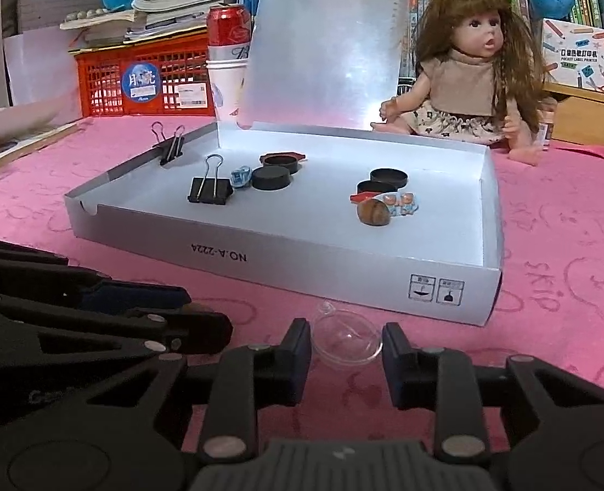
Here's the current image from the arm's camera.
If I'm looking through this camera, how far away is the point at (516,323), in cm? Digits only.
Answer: 19.4
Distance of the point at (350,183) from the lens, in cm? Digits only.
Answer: 35.5
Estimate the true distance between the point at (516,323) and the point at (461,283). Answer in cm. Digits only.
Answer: 4.6
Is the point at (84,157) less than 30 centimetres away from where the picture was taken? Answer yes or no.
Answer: no
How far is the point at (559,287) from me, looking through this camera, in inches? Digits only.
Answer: 8.6
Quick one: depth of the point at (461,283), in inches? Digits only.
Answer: 7.2
